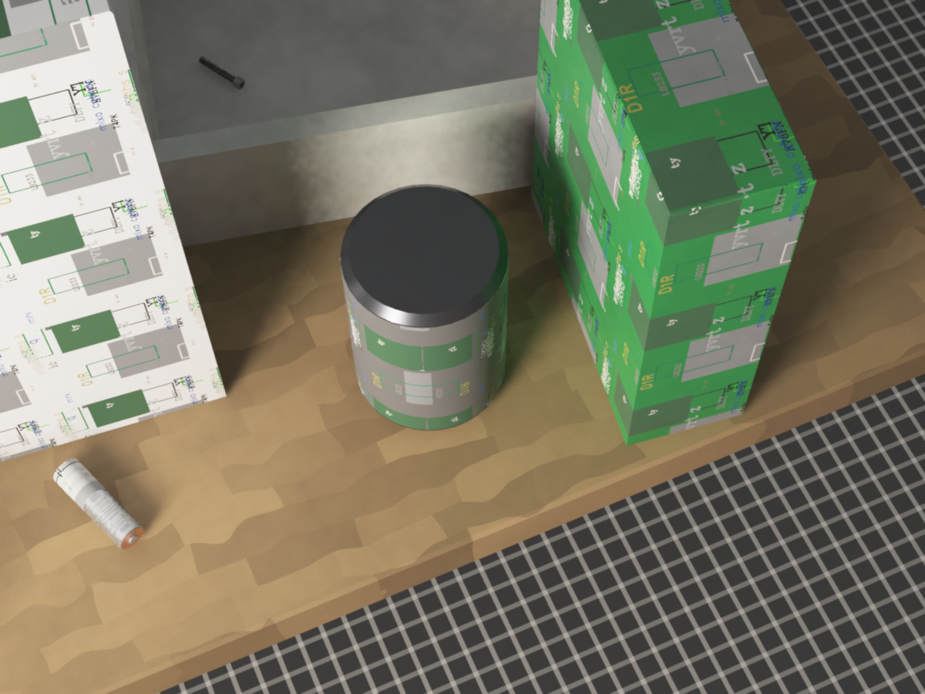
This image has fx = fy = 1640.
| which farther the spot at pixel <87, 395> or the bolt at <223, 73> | bolt at <223, 73> |
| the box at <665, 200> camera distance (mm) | 618 |
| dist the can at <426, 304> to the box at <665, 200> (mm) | 131 |
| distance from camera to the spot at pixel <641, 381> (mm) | 732 |
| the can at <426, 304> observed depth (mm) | 703 |
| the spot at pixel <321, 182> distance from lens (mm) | 824 |
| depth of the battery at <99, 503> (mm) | 764 |
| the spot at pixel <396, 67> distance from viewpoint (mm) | 900 |
